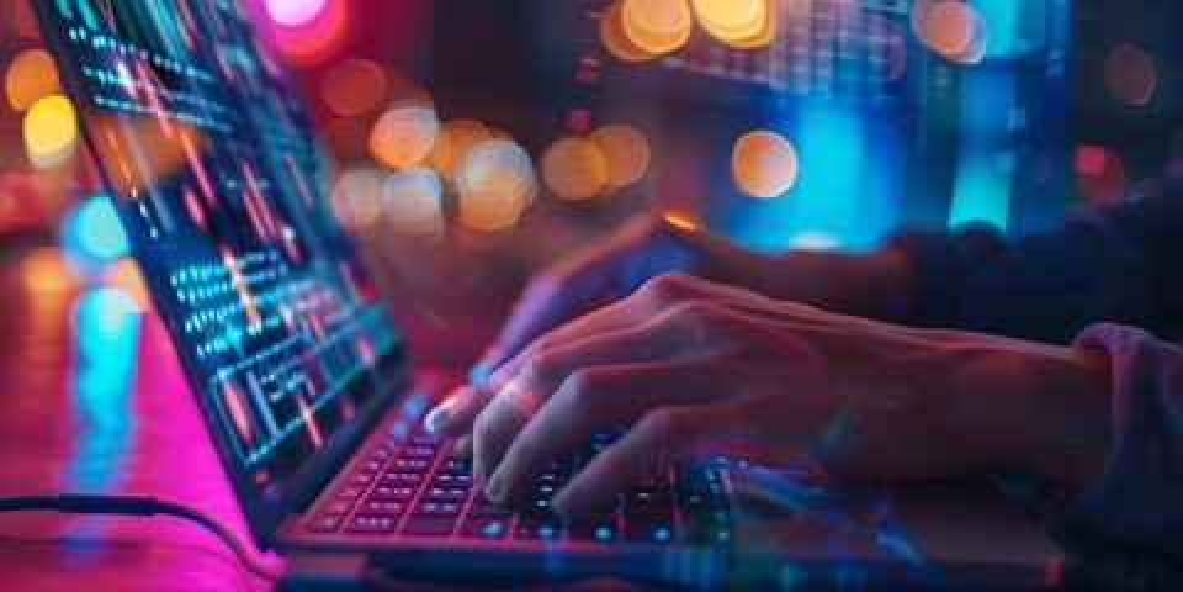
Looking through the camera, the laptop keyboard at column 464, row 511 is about 58 centimetres away.
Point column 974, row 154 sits 80 centimetres from the camera.
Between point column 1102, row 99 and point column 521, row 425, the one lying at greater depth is point column 1102, row 99.
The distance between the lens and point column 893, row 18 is 81 centimetres.
